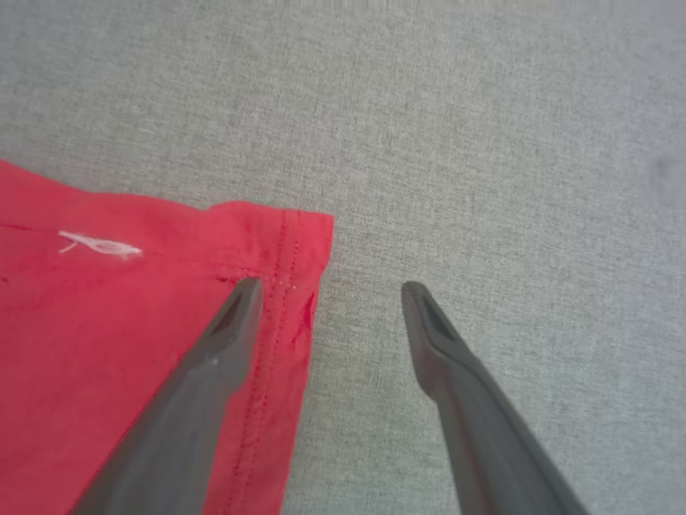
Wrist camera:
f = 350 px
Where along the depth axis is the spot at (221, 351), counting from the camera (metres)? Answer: 0.076m
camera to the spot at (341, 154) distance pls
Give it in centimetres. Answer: 13.8cm
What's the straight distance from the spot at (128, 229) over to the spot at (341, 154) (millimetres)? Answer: 82mm
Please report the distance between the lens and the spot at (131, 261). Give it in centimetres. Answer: 11.5cm
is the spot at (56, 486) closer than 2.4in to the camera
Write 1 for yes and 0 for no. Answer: 0
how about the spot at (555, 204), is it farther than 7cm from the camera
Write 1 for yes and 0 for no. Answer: 1
